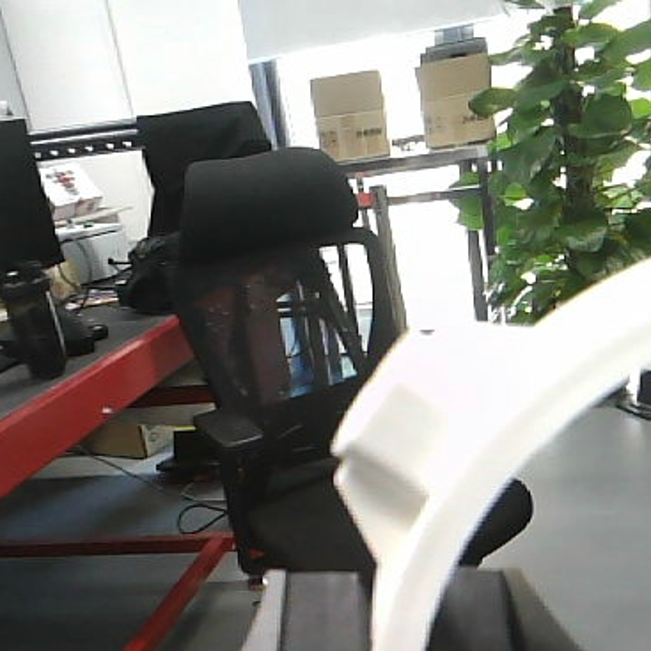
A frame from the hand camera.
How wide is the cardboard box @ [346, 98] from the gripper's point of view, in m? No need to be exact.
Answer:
Best guess: 0.2 meters.
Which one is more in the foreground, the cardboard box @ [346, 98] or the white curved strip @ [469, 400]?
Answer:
That would be the white curved strip.
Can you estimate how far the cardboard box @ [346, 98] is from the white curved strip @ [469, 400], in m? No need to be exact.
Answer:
Straight line: 3.0 meters.
